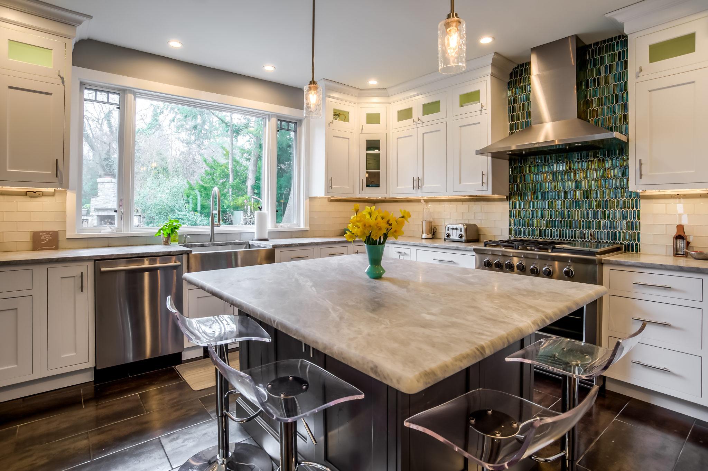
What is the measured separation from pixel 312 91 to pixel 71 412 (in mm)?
2481

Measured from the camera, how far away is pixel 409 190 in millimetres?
4289

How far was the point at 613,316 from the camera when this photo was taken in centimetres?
264

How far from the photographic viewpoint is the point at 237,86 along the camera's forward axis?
399 centimetres

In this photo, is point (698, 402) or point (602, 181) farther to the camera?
point (602, 181)

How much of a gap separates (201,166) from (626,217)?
3.91 metres

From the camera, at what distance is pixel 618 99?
304 centimetres

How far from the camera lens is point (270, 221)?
4305 millimetres

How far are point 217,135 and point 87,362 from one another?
2.39 m

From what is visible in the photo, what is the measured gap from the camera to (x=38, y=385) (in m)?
2.60

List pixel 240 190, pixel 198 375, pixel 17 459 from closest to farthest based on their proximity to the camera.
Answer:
pixel 17 459 → pixel 198 375 → pixel 240 190

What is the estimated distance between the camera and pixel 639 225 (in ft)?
9.72

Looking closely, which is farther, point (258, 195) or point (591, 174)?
point (258, 195)

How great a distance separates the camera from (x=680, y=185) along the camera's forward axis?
256cm

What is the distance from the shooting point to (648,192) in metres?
2.90

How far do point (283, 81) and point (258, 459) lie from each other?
368 cm

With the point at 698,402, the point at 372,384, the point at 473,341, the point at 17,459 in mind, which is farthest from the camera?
the point at 698,402

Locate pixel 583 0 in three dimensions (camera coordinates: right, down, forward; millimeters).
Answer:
(1562, -1601, 2551)

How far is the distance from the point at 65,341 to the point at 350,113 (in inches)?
138

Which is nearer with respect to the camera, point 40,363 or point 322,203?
point 40,363

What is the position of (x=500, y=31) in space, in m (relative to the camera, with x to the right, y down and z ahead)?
(1.19, -1.65, 3.03)

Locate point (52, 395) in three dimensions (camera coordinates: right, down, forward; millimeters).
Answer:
(-2071, 1103, 2574)

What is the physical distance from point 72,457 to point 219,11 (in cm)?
292
